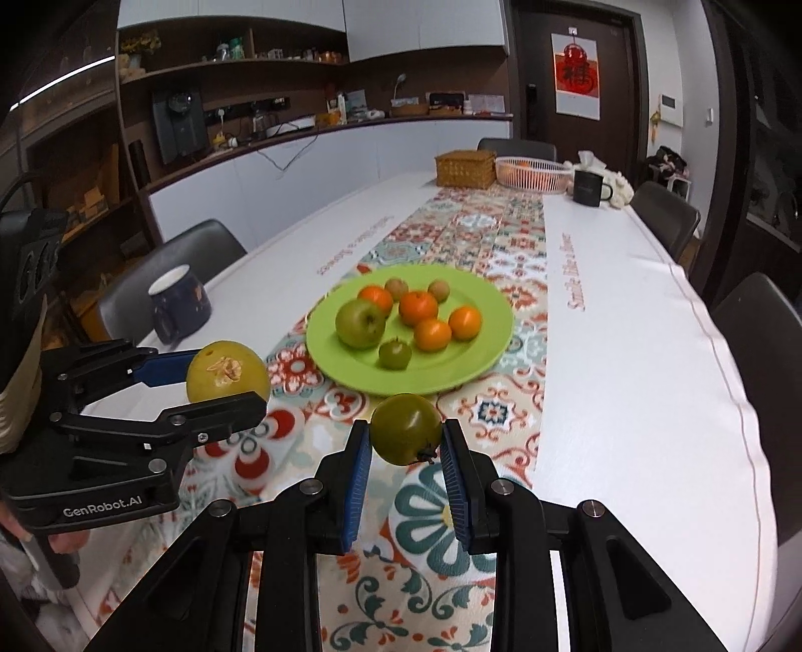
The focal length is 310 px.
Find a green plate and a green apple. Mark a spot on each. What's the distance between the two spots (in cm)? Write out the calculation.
Green plate: at (455, 365), depth: about 26.9 cm
Green apple: at (360, 322), depth: about 28.5 cm
Offset in the image plane: about 9.4 cm
Depth offset = 28.5 - 26.9 = 1.6 cm
Total distance = sqrt(offset in the image plane^2 + depth offset^2) = sqrt(9.4^2 + 1.6^2) = 9.5 cm
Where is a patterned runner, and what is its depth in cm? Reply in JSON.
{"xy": [407, 589], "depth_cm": 14.7}
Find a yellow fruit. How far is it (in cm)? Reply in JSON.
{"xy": [224, 367], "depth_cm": 12.9}
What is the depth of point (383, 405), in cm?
11.7
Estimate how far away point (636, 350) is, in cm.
27.6
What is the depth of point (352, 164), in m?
1.580
